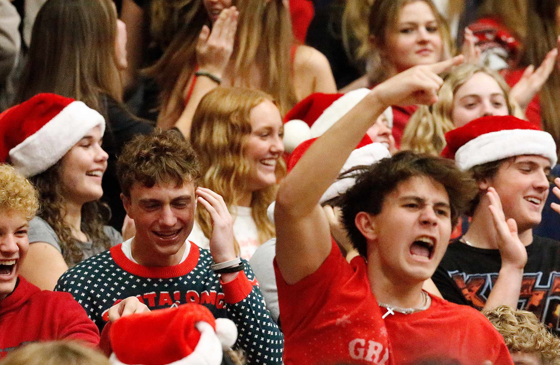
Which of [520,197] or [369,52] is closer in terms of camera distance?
[520,197]

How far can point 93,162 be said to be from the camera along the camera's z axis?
8205 millimetres

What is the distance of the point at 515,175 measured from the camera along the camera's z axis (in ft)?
27.4

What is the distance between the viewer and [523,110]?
11048 mm

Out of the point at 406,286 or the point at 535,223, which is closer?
the point at 406,286

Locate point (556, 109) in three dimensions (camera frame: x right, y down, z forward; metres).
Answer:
(1.57, -0.42, 11.44)

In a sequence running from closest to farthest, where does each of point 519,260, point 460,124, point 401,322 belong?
1. point 401,322
2. point 519,260
3. point 460,124

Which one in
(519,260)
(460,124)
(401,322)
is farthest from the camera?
(460,124)

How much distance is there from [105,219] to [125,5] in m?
2.55

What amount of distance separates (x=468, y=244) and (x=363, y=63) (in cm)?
369

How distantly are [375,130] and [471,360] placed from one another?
152 inches

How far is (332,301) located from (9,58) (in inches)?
142

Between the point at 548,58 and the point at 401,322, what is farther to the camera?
the point at 548,58

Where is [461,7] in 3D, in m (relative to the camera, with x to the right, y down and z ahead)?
(1.18, -1.14, 13.05)

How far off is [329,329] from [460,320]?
421mm

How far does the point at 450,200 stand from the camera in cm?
660

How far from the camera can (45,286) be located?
724cm

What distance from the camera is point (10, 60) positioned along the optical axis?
30.3 ft

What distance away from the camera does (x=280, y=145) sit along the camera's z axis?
909cm

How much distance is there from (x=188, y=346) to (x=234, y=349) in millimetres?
1753

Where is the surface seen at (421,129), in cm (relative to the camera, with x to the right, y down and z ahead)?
(71, -27, 1016)

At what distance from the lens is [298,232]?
19.3 ft

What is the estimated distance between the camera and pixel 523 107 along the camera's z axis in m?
11.1
